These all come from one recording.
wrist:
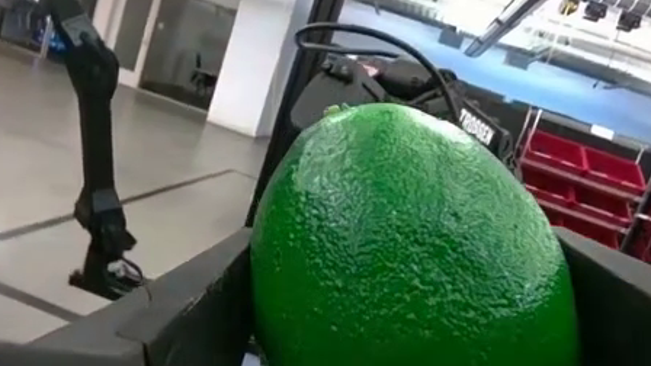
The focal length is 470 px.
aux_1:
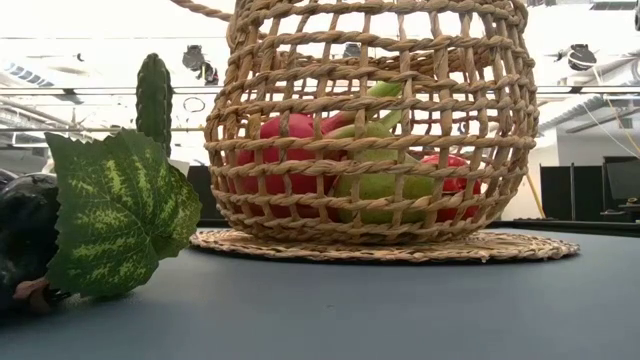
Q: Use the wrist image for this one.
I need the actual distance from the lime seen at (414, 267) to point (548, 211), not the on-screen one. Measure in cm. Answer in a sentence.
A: The distance of the lime seen at (414, 267) from point (548, 211) is about 431.7 centimeters.
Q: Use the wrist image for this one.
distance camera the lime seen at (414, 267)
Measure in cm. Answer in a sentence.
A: Measured from the camera, the lime seen at (414, 267) is 7.7 centimeters away.
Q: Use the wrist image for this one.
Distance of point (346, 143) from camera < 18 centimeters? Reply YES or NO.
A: YES
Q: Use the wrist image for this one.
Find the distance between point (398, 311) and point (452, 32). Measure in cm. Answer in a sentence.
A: distance from point (398, 311) to point (452, 32) is roughly 511.7 centimeters
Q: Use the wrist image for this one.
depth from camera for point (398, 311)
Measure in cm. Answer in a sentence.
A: The range from the camera to point (398, 311) is 7.5 centimeters.
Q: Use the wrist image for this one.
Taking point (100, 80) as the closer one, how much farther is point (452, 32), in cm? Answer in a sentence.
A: Along the depth axis, point (452, 32) lies beyond point (100, 80) by 407.9 centimeters.
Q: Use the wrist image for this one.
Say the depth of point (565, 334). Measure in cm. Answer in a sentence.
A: The estimated depth of point (565, 334) from the camera is 7.9 centimeters.
